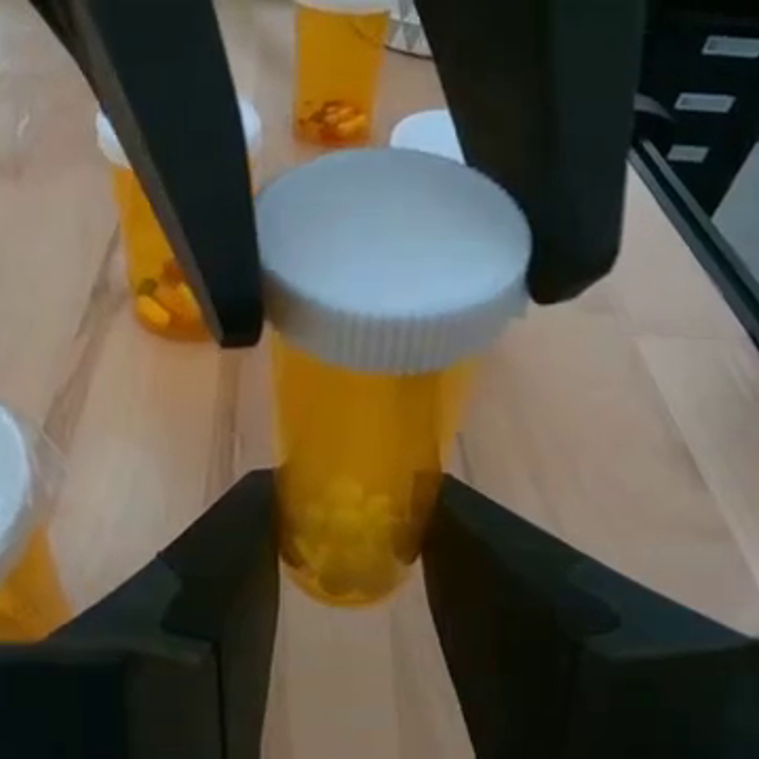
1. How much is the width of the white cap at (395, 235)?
22 millimetres
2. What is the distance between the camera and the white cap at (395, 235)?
58 millimetres
